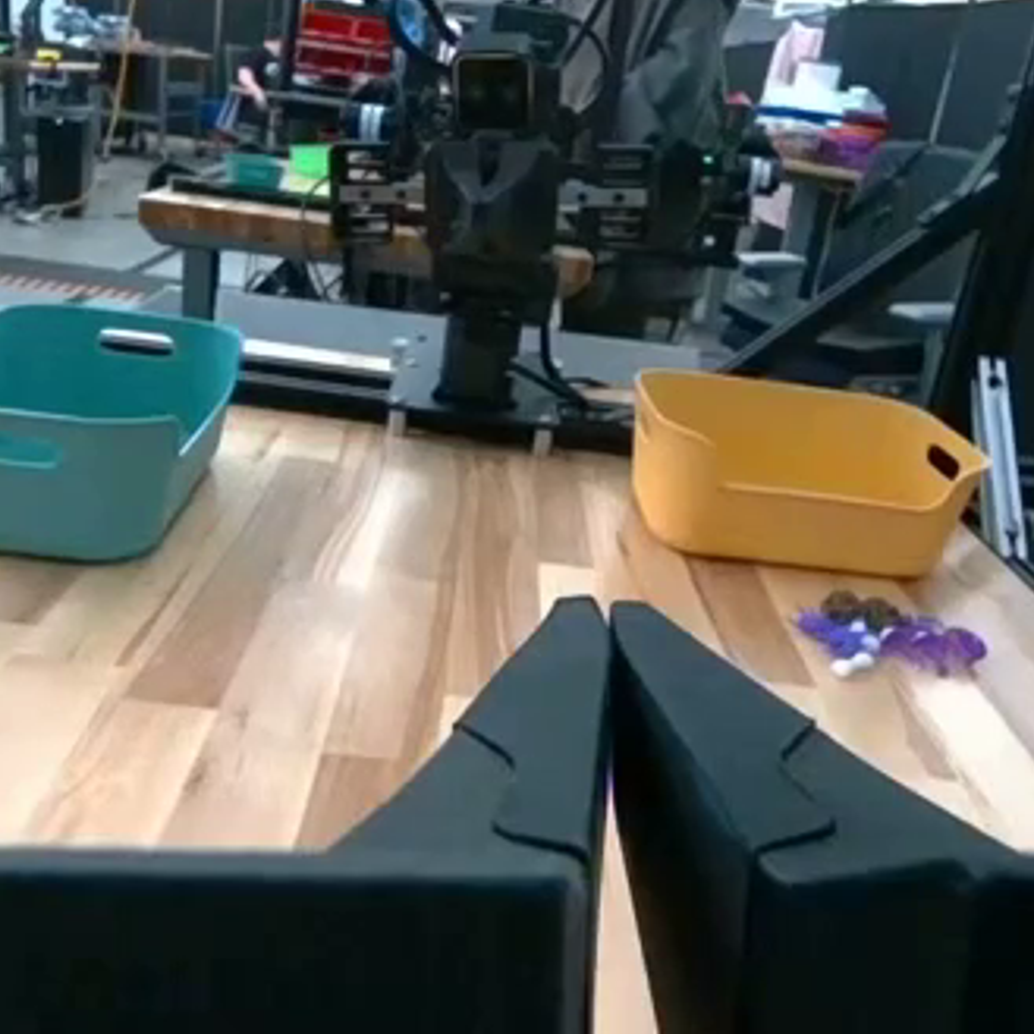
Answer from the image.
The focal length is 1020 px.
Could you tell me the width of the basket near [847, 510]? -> I'd put it at 20.1 centimeters.
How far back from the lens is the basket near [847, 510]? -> 60.1 centimeters from the camera.
